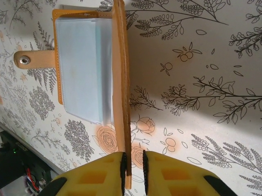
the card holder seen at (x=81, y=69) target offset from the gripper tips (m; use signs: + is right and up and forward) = [-0.05, +0.03, +0.08]
